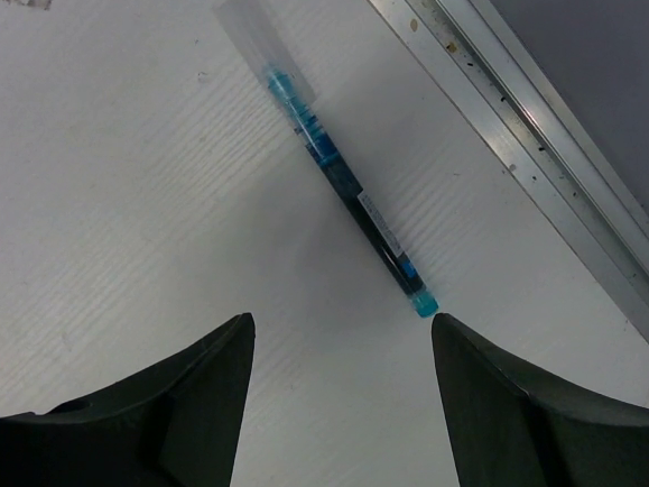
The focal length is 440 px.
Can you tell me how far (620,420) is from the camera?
0.210ft

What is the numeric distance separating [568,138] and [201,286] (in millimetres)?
170

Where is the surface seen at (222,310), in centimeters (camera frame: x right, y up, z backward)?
(-4.3, -2.8, -18.7)

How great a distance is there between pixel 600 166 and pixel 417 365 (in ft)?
0.394

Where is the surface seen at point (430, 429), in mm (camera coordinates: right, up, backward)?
(50, -88, -204)

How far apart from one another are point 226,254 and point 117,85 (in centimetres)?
7.4

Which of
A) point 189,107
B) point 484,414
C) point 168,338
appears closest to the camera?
point 484,414

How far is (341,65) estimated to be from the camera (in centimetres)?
16.5

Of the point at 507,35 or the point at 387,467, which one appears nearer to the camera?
the point at 507,35

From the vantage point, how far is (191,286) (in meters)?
0.184

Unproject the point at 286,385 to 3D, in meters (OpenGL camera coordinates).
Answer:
(-0.017, -0.063, -0.196)

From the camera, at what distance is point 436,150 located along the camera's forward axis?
17.4 centimetres

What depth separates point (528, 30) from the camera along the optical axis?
0.175m

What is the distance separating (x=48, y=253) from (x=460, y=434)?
0.166m

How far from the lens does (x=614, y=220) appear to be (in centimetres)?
19.6

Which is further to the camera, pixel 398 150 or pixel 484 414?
pixel 398 150

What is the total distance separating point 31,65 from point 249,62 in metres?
0.077

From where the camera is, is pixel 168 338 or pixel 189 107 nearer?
pixel 189 107

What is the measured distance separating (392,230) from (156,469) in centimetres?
12.8

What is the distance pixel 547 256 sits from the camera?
186mm

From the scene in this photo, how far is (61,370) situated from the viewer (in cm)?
19.1

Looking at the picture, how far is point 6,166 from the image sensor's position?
0.561 feet

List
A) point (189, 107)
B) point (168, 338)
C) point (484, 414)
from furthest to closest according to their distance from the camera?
1. point (168, 338)
2. point (189, 107)
3. point (484, 414)
